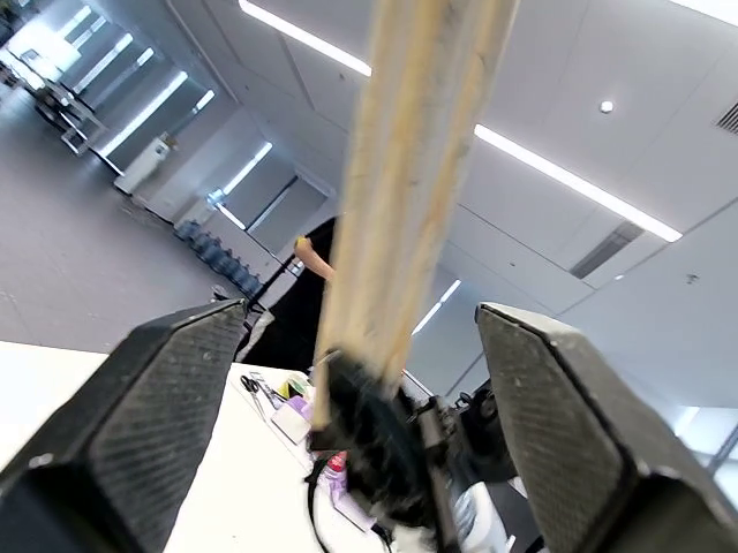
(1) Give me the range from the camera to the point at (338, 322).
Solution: The camera is 140 millimeters from the point at (338, 322).
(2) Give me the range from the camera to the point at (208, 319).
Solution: The camera is 81 millimeters from the point at (208, 319).
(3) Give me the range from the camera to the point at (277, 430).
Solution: The camera is 868 millimeters from the point at (277, 430).
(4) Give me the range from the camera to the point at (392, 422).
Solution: The camera is 148 millimeters from the point at (392, 422).
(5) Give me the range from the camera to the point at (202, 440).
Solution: The camera is 75 millimeters from the point at (202, 440).
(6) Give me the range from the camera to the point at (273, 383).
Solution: The camera is 1109 millimeters from the point at (273, 383).
